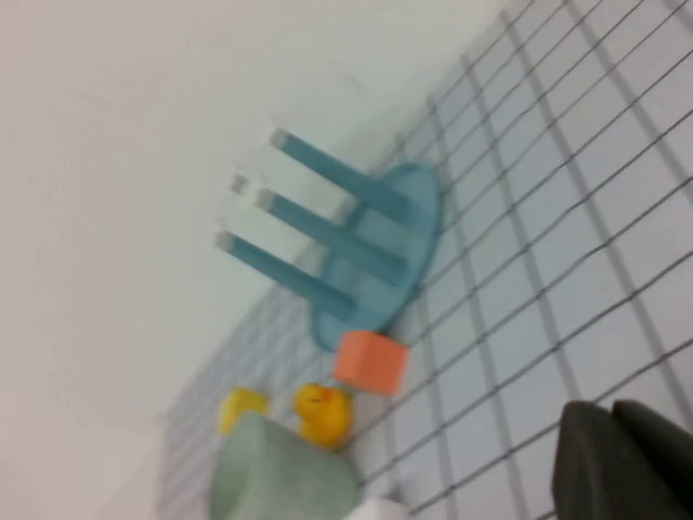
Compute the depth of the spot at (508, 172) in camera coordinates. about 0.436 meters
Tell me how far into the scene the spot at (598, 384) sits, measured from the camera. about 0.306 meters
Give me the range from the camera to the spot at (470, 386). about 0.380 meters
Work out which of the spot at (66, 458) and the spot at (583, 495) is closer to the camera. the spot at (583, 495)
How far is the spot at (66, 458) away from the spot at (508, 172)? about 0.889 meters
How far does the spot at (470, 386) sit from the spot at (583, 495)? about 0.290 meters
Camera-to-spot at (286, 300) range? about 0.710 meters
please estimate depth for the spot at (100, 289) about 0.795 meters
